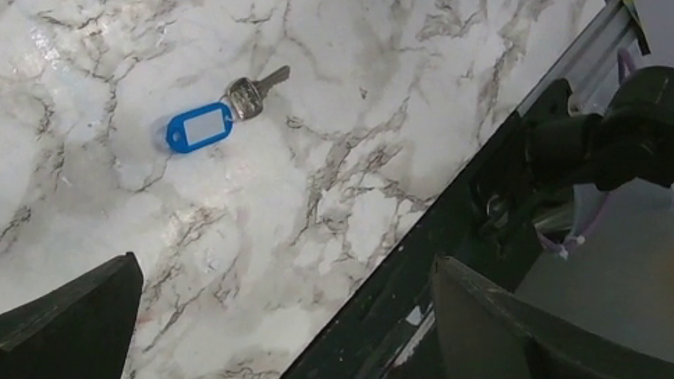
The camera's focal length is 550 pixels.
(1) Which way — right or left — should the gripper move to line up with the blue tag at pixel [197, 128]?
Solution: left
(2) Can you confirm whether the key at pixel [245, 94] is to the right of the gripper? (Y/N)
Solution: N
